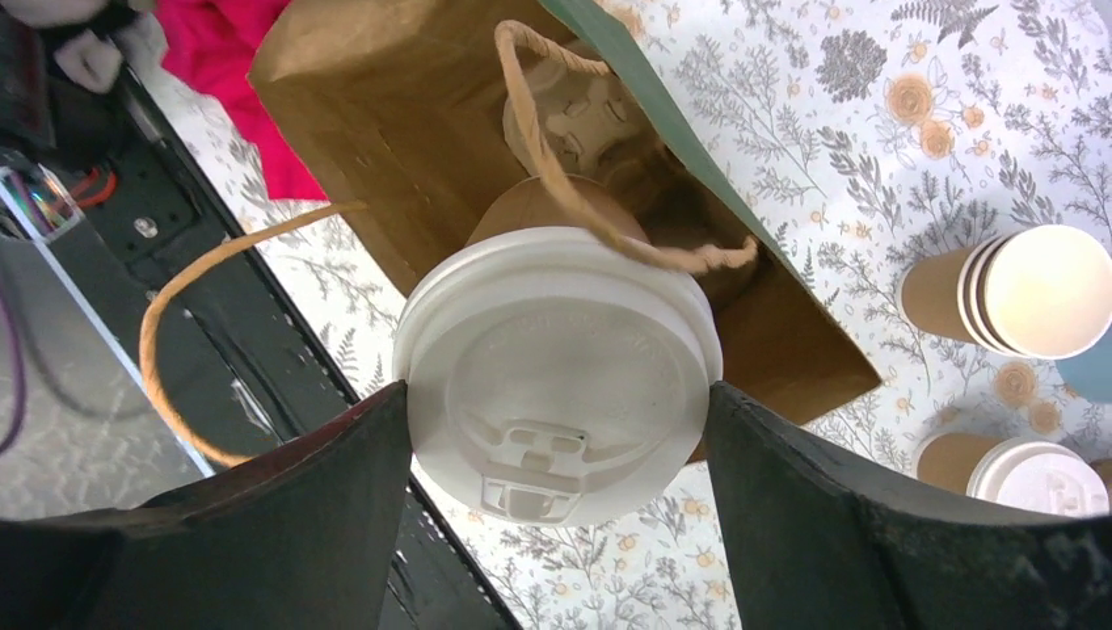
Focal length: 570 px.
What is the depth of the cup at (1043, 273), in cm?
37.0
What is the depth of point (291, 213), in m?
0.452
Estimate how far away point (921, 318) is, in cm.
44.8
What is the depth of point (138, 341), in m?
0.444
